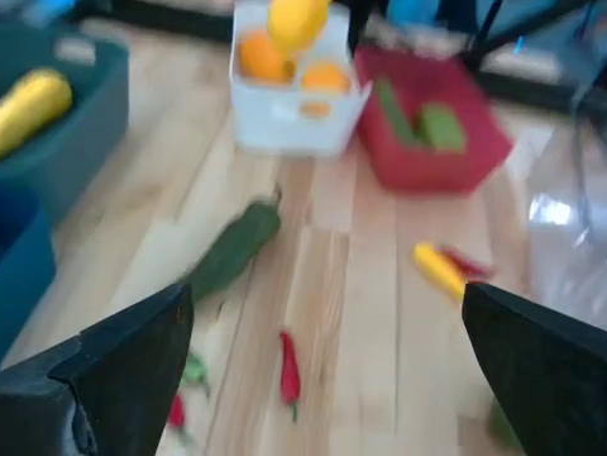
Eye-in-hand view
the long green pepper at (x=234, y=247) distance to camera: 317 mm
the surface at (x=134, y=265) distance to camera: 326 mm
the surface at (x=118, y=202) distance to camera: 366 mm
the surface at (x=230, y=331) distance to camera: 303 mm
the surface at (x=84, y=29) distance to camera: 553 mm
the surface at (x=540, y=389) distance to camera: 79 mm
